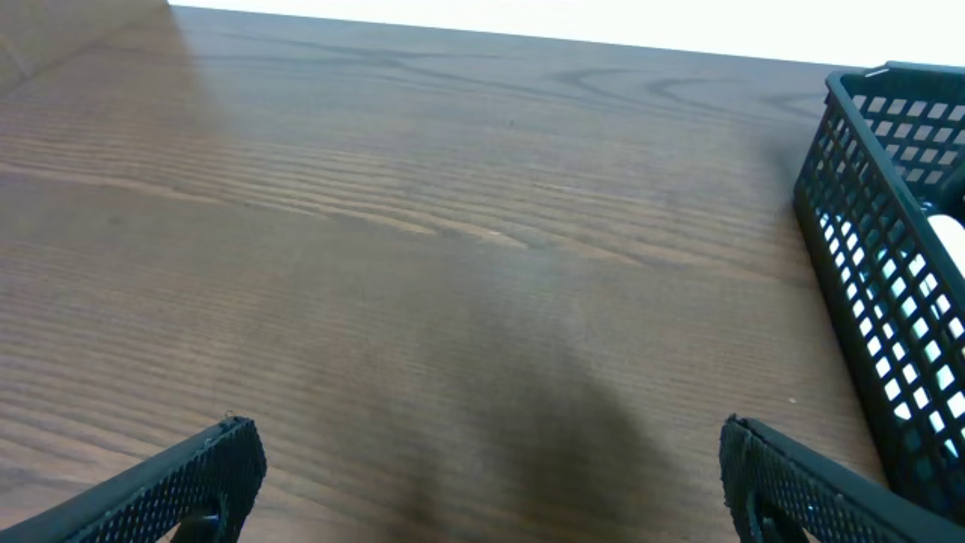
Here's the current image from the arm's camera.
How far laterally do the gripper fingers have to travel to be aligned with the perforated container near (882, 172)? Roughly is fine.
19cm right
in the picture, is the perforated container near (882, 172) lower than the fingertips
no
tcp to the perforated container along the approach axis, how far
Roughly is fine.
around 16cm
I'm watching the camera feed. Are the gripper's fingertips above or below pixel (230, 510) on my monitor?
above
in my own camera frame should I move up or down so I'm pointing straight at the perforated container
up
